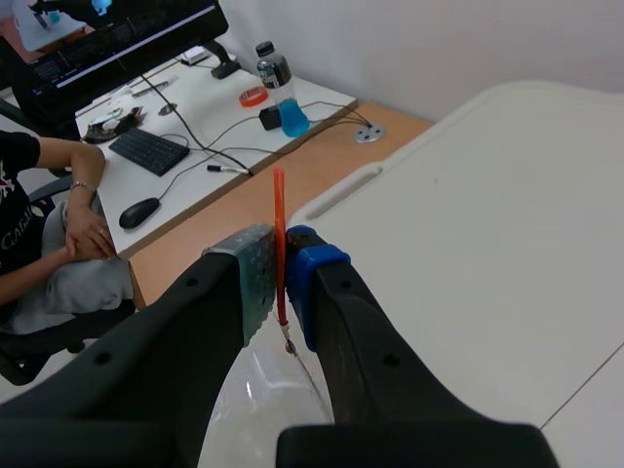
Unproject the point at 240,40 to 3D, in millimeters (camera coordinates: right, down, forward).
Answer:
(-281, -693, 1372)

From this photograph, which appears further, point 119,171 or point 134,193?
point 119,171

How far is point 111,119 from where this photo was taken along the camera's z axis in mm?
1420

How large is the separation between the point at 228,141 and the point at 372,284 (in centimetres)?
80.7

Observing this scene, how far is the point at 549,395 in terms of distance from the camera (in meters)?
0.23

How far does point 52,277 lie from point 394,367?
114.2 centimetres

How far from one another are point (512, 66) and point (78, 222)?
3.268 ft

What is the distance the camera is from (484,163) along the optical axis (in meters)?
0.38

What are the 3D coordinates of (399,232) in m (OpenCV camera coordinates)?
(0.075, 0.001, 0.353)

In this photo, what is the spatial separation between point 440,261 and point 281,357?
0.15m

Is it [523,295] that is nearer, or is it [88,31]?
[523,295]

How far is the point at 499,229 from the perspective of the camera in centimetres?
32.4

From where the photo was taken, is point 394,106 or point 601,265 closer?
point 601,265

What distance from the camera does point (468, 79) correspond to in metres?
0.68

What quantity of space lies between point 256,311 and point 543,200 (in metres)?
0.31

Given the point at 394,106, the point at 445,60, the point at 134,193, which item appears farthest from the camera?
the point at 134,193

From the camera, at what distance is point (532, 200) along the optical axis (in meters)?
0.34

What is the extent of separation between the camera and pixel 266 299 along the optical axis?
0.12 m

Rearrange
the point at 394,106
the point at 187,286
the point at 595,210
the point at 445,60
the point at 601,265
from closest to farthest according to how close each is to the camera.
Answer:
the point at 187,286 → the point at 601,265 → the point at 595,210 → the point at 445,60 → the point at 394,106

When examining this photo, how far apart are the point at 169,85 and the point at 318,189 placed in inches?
41.81

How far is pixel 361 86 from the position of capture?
37.67 inches

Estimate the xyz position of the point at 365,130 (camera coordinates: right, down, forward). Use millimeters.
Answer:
(108, -233, 876)

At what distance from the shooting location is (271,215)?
768mm
